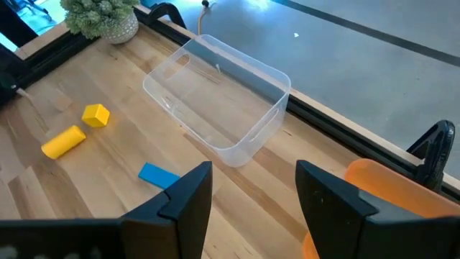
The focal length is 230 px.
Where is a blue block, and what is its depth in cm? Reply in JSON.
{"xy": [155, 175], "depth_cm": 34.6}
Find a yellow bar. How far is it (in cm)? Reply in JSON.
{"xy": [70, 137], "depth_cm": 40.5}
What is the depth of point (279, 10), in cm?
189.1
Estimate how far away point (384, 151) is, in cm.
30.4
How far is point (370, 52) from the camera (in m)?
1.509
